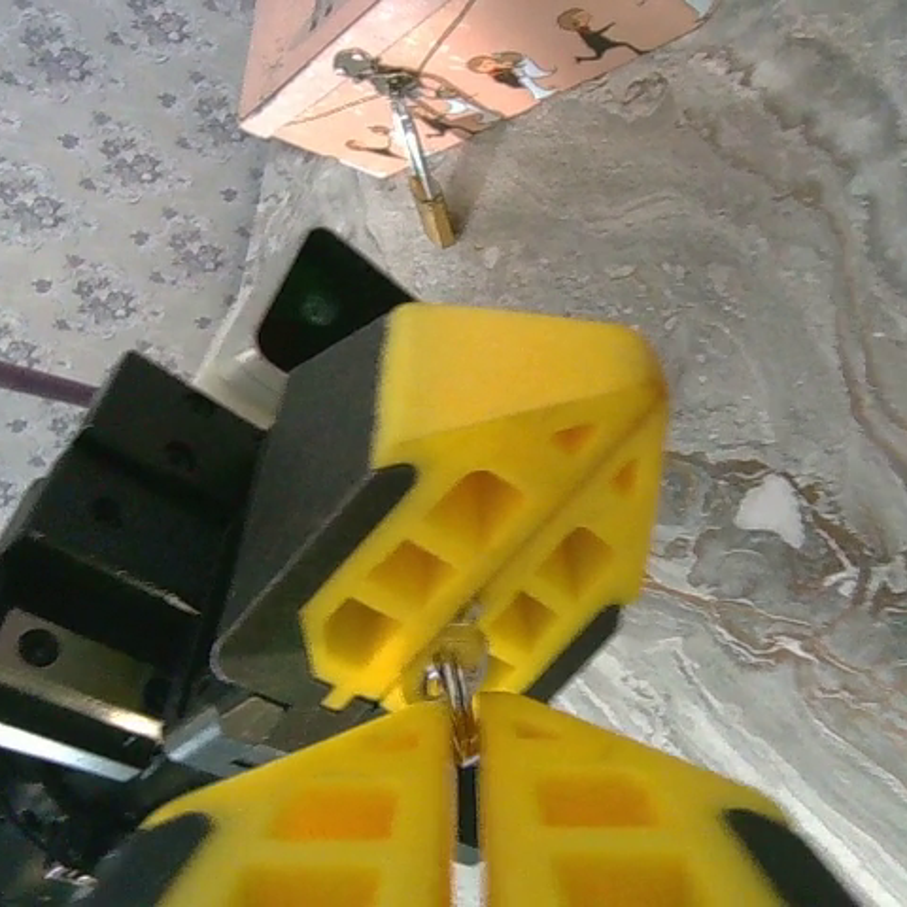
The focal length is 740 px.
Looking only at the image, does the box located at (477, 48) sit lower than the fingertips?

No.

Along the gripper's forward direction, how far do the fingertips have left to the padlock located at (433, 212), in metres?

About 0.288 metres along the axis.

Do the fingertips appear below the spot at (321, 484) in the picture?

Yes.

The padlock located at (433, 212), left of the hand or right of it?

Left.

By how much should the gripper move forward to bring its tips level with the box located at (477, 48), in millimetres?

246 millimetres along the approach axis.

